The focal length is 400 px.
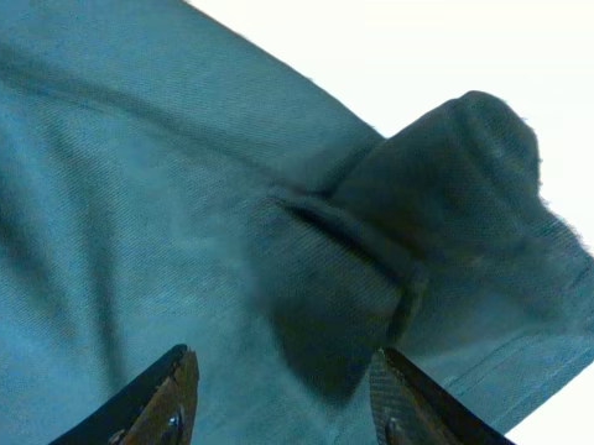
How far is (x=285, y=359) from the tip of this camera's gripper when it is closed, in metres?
0.037

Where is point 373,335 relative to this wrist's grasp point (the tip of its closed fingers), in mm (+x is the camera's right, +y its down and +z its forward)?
(27, 0, 29)

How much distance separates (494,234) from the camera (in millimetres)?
116

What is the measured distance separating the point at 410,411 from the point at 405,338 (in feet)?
0.179

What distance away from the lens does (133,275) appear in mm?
134

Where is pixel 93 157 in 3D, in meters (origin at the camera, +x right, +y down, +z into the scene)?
(-0.067, -0.021, 0.128)

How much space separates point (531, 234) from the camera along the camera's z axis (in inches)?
4.56

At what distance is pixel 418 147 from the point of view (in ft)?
0.386

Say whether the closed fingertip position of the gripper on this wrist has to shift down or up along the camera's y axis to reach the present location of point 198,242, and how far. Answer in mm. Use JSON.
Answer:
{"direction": "up", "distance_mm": 28}

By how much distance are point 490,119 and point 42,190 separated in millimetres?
142

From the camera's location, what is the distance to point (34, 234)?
0.134 meters

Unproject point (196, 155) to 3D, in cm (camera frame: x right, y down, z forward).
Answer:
(-3.2, -2.1, 12.7)

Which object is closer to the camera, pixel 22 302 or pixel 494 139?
pixel 494 139

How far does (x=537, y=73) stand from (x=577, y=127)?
0.064 feet

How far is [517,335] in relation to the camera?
0.118 m

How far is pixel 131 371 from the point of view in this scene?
13.8 cm

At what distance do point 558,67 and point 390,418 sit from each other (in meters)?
0.108

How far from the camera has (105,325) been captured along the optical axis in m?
0.136

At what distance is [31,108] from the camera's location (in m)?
0.127

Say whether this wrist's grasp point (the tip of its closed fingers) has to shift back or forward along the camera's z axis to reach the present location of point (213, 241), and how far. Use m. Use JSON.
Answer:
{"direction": "forward", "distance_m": 0.037}

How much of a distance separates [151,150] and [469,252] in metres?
0.102

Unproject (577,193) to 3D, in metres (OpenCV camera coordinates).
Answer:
(0.082, -0.009, 0.120)
